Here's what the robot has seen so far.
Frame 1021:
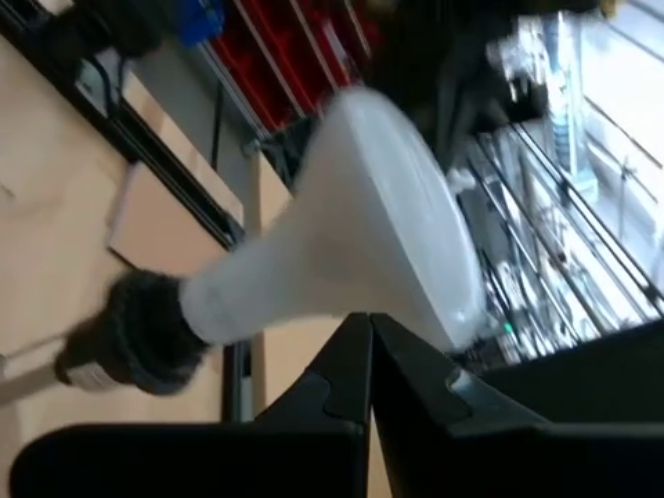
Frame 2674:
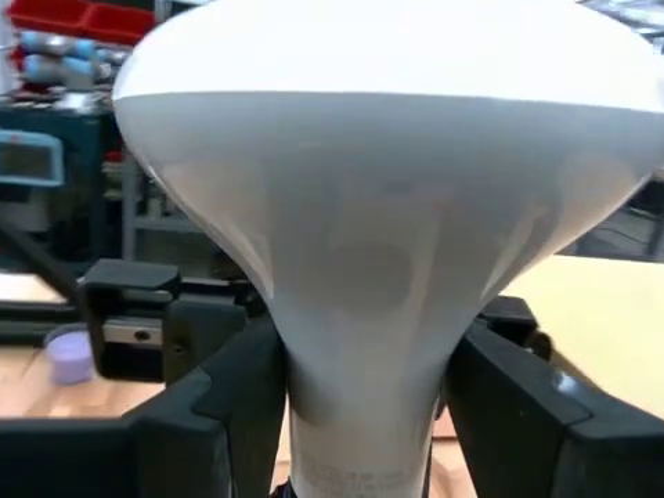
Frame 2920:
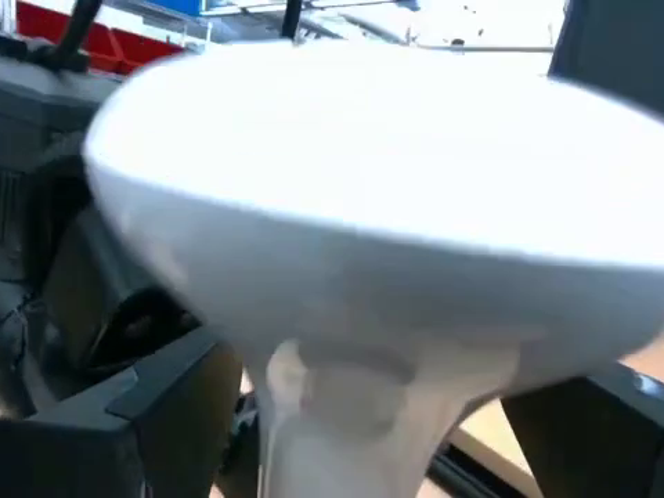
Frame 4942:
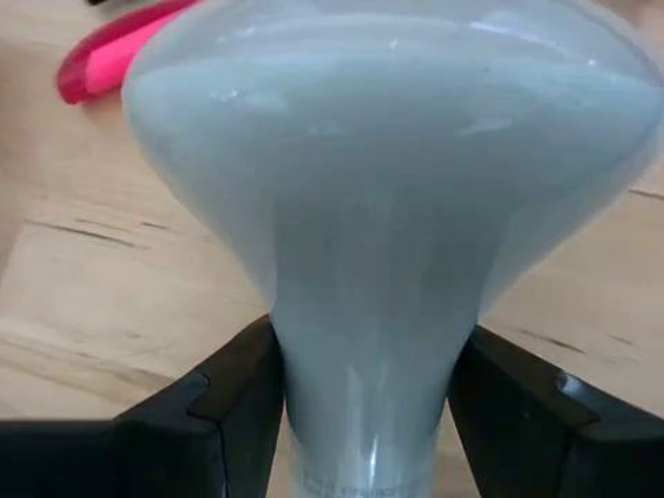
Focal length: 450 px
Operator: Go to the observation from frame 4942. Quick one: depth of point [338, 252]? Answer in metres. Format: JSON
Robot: {"answer_m": 0.08}
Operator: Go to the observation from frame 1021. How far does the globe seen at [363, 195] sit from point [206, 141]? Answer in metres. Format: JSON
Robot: {"answer_m": 2.72}
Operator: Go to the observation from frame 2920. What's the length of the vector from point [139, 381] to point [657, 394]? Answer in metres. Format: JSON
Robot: {"answer_m": 0.08}
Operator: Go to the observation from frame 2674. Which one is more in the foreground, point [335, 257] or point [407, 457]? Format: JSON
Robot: {"answer": "point [335, 257]"}
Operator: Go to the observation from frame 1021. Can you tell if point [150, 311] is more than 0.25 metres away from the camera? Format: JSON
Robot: {"answer": false}
